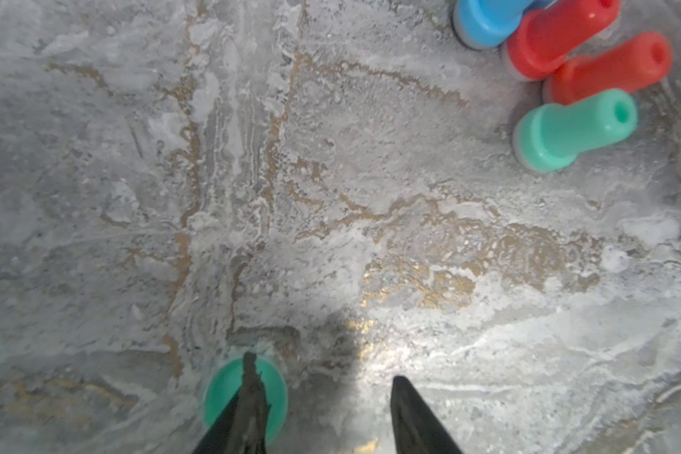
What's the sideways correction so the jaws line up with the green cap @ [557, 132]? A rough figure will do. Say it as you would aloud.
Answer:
Nine centimetres to the right
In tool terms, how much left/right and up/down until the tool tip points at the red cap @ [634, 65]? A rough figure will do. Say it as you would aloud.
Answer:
Eleven centimetres to the right, then nine centimetres up
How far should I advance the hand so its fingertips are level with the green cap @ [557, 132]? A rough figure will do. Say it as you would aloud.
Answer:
Six centimetres
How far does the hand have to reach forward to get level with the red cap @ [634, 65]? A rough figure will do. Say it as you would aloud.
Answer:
Six centimetres
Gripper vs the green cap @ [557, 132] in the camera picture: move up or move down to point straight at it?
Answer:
Up
